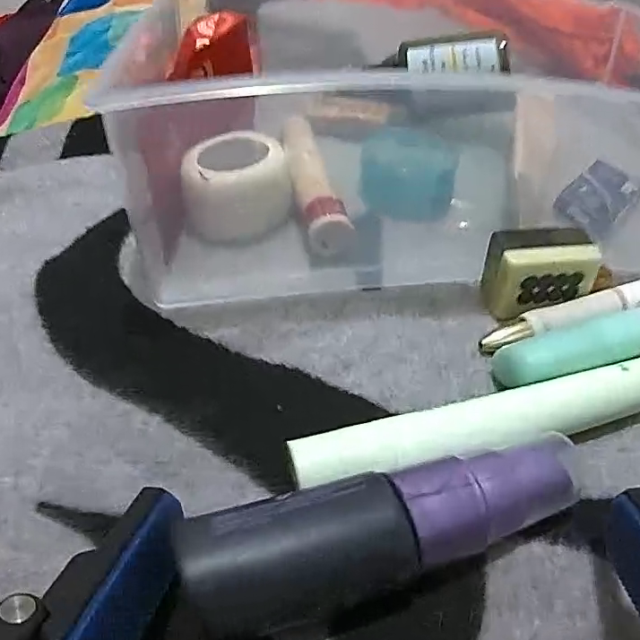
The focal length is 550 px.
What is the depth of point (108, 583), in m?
0.075
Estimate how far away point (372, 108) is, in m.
0.127
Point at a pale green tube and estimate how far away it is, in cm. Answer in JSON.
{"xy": [478, 423], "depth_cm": 12.8}
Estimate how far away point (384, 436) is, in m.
0.123
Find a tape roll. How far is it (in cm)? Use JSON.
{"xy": [236, 187], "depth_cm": 13.7}
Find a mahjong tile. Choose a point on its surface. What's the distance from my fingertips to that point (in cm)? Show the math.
Where the fingertips would meet: pixel (395, 485), depth ≈ 13.1 cm
Mahjong tile: pixel (542, 271), depth ≈ 16.4 cm
Forward = object depth − fingertip depth = 16.4 − 13.1 = 3.3 cm
Right of the fingertips ≈ 4.5 cm
Down from the fingertips ≈ -5.7 cm
Straight-line distance = √(forward² + right² + down²) = √(3.3² + 4.5² + (-5.7)²) = 8.0 cm
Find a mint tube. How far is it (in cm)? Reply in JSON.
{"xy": [594, 342], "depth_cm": 14.9}
